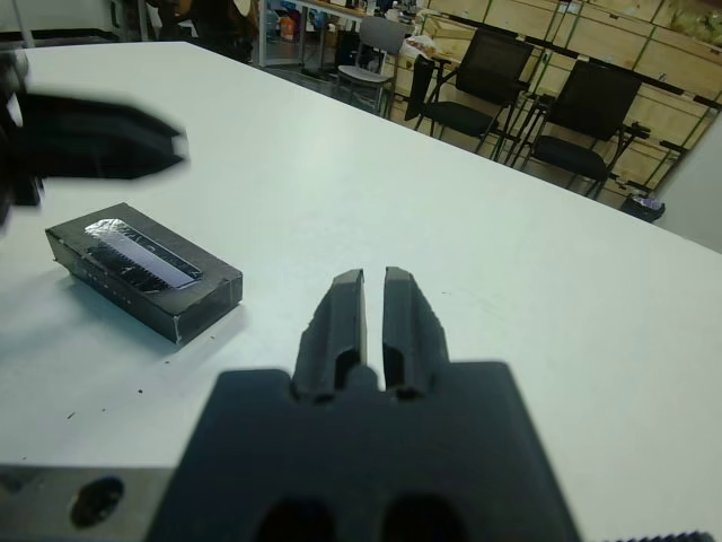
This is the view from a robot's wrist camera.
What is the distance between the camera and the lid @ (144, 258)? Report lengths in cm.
21.2 cm from the camera.
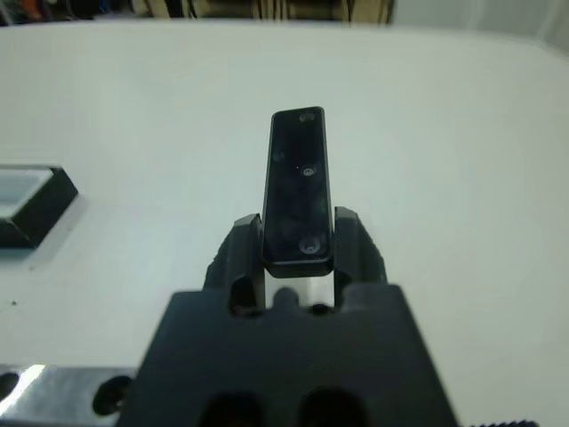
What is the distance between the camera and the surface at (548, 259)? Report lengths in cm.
14.6 cm from the camera.
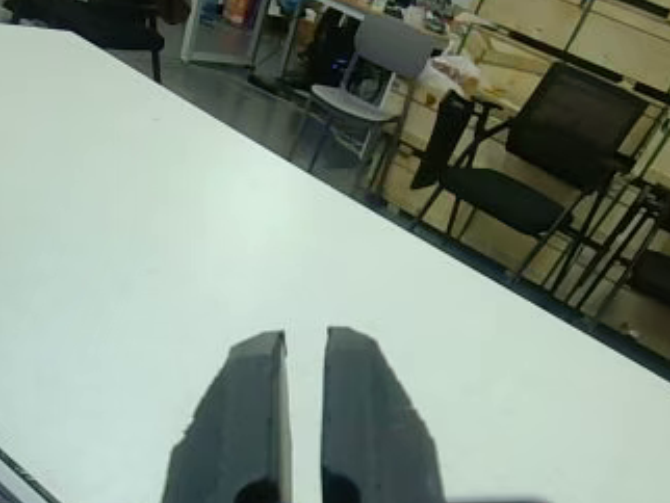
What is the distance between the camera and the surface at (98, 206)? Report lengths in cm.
50.3 cm from the camera.
